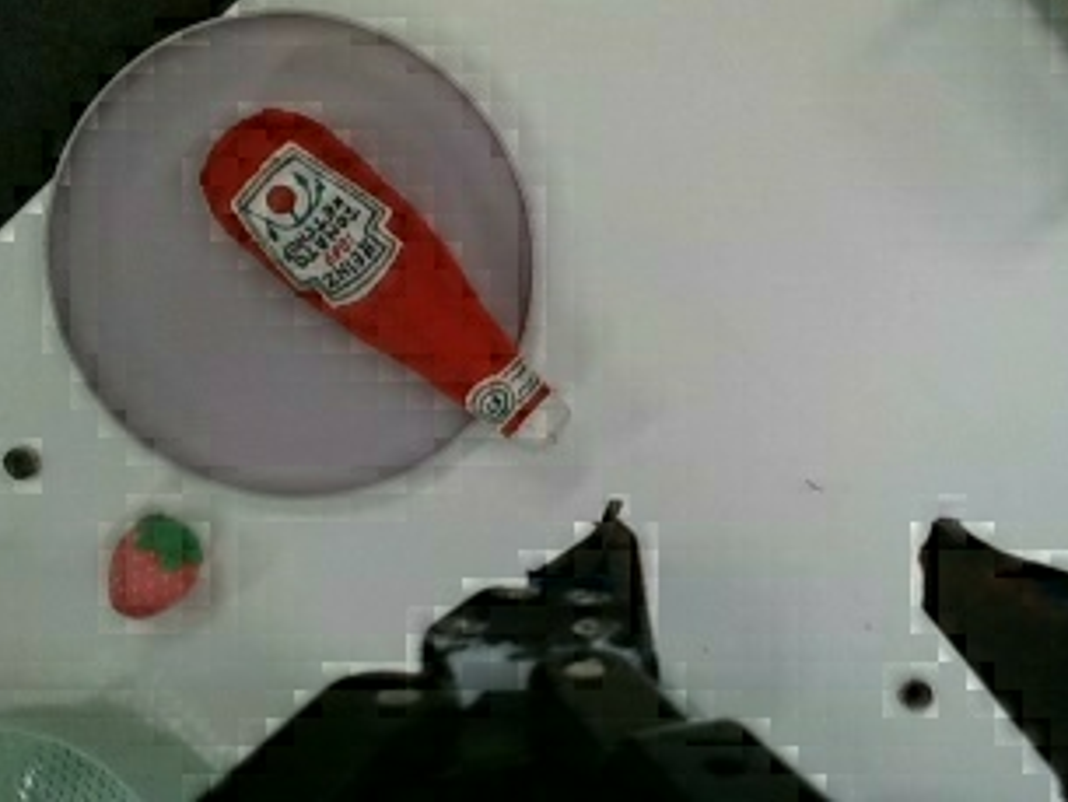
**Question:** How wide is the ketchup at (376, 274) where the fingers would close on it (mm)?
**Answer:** 59 millimeters

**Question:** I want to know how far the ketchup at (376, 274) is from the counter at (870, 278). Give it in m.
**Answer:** 0.248 meters

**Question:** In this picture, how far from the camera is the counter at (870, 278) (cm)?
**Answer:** 55.2 centimeters

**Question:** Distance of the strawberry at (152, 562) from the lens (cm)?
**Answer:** 52.6 centimeters

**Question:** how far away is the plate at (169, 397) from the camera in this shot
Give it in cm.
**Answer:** 53.8 centimeters

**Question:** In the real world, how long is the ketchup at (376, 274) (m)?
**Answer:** 0.205 meters

